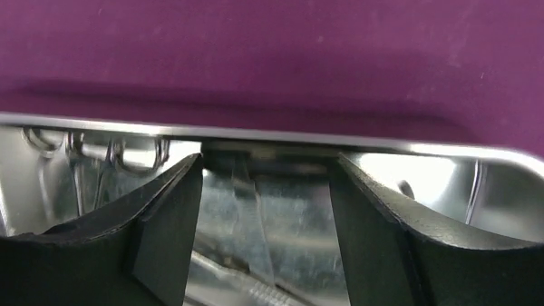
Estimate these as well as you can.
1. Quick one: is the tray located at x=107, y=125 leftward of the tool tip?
Yep
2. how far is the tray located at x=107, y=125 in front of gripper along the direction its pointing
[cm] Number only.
0.8
